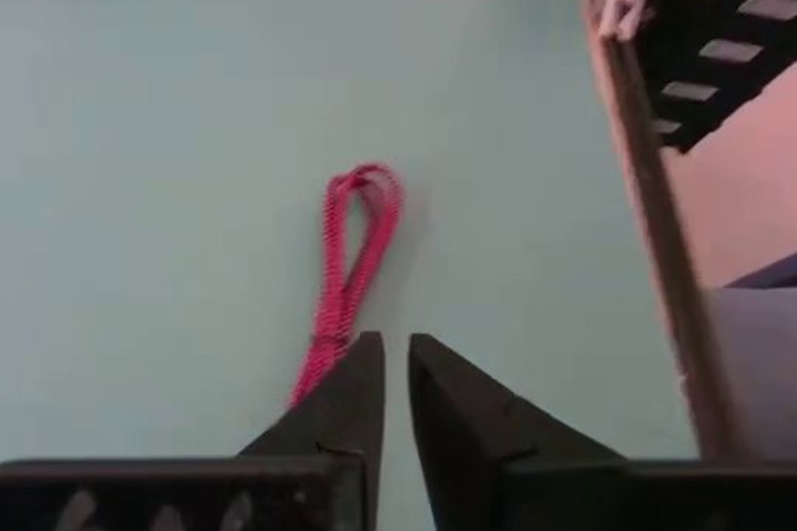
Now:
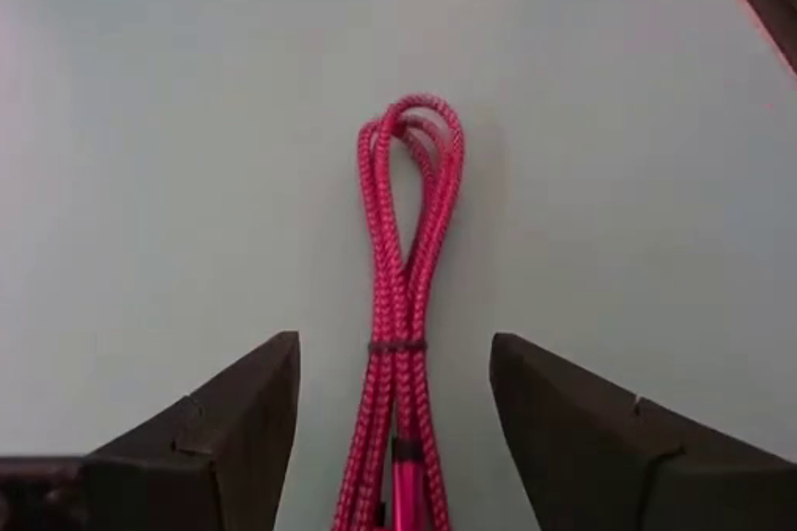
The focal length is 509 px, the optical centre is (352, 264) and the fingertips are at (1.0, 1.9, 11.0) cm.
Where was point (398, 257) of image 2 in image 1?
[343, 277]
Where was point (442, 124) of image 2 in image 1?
[389, 185]
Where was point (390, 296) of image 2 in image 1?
[332, 305]
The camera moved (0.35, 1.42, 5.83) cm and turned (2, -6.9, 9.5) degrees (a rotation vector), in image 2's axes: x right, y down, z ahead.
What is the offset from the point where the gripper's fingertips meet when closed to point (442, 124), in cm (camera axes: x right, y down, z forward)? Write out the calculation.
Same point in image 1: (389, 185)
Lens distortion: small
With the camera's turn undone = (389, 185) rotated by (-2, 6.9, -9.5) degrees = (439, 192)
Shift in y = 192 - 124 = 68 px
Pixels from centre = 192 - 264 = -72 px
Depth = (focal length * move down - pixels from centre * move ahead) / shift = (509 * 1.42 - (-72) * 5.83) / 68 = (722.78 - (-419.76)) / 68 = 1142.54 / 68 = 16.8 cm
Right of the camera = (x - centre x) * depth / focal length = (442 - 352) * 16.8 / 509 = 3.0 cm
Down from the camera = (y - centre y) * depth / focal length = (124 - 264) * 16.8 / 509 = -4.6 cm
Offset = (right, down, depth) - fingertips = (3.0, -4.6, 16.8) - (1.0, 1.9, 11.0) = (2.0, -6.5, 5.8) cm
Between the fingers? no
